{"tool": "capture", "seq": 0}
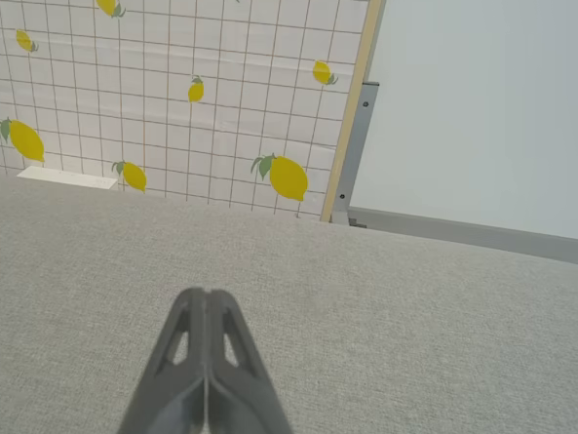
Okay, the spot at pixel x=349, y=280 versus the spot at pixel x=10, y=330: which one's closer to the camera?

The spot at pixel x=10, y=330.

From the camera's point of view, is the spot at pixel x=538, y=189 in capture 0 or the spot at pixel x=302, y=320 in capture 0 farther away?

The spot at pixel x=538, y=189 in capture 0.

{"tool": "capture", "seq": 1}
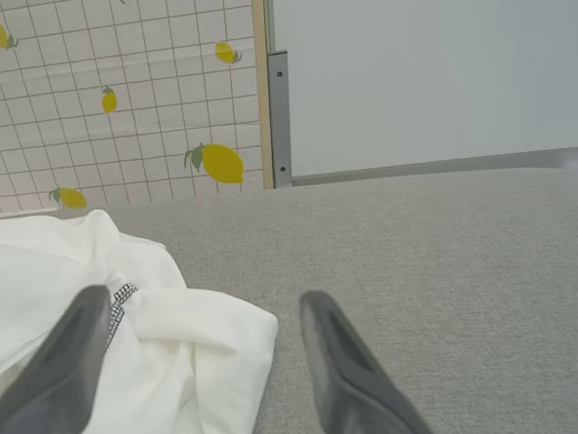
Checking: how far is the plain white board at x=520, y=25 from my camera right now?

1.097 m.

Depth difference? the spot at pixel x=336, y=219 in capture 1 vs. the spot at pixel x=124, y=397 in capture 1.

0.221 m.

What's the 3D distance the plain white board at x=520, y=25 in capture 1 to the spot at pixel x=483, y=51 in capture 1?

0.077 m.

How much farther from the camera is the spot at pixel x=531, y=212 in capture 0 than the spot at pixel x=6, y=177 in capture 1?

0.254 m.

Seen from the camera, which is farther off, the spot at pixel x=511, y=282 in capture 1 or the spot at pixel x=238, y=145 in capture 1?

The spot at pixel x=238, y=145 in capture 1.

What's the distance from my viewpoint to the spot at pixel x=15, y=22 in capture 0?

0.897 m.

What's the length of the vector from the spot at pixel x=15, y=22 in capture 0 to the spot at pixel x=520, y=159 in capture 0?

1.080 m.

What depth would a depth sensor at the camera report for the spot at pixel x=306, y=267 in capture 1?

0.361 m.

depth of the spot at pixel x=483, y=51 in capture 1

1.111 m.

